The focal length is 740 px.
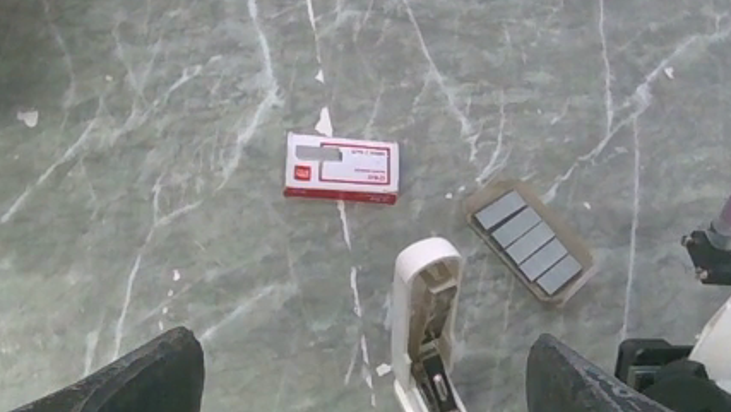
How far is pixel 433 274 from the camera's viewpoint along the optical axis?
1.076ft

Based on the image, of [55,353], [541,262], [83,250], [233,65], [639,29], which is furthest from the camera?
[639,29]

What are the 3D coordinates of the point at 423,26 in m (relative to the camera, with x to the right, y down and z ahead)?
(0.042, -0.126, 0.532)

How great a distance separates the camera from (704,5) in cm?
58.5

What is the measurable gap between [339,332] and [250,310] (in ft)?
0.171

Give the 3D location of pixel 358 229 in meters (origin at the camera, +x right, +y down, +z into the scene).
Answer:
(-0.004, 0.015, 0.453)

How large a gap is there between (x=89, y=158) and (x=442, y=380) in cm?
24.6

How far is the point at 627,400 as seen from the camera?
0.101 meters

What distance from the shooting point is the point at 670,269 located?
0.472m

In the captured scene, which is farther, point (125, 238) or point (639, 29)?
point (639, 29)

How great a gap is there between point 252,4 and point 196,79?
7.3 centimetres

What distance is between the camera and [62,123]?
0.456 metres

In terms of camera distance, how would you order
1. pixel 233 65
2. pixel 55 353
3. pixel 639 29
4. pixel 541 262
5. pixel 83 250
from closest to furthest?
pixel 55 353
pixel 83 250
pixel 541 262
pixel 233 65
pixel 639 29

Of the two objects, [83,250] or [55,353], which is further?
[83,250]

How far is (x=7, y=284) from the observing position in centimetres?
40.7

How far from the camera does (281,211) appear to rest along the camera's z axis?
0.451m

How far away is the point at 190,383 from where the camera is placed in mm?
141

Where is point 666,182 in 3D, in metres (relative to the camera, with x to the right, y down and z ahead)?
(0.207, -0.016, 0.502)

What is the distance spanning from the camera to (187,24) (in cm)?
50.2

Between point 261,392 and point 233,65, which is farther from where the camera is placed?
point 233,65

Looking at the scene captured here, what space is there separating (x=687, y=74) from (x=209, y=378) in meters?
0.406

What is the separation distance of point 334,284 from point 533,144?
0.171 m

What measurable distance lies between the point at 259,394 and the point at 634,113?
32.6 centimetres
